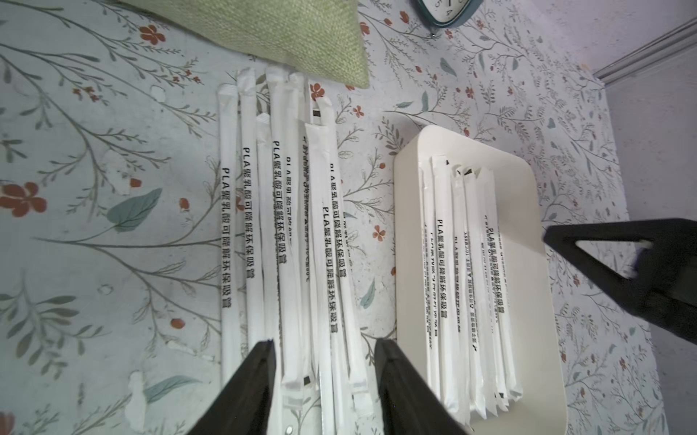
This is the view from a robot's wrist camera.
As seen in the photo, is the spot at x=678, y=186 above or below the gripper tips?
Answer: above
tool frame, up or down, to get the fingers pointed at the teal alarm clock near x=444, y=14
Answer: up
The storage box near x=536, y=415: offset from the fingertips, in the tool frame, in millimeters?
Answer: right 202 millimeters, down 185 millimeters and forward 67 millimeters
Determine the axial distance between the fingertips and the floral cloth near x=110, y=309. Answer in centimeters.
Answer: about 3.7 centimeters
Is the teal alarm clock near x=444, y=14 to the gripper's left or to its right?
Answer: right
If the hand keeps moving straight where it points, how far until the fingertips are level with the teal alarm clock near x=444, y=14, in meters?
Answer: about 0.289 meters
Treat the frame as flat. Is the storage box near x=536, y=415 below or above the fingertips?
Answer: below
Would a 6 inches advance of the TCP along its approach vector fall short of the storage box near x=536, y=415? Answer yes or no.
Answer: no
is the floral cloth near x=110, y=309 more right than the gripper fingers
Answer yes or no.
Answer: no
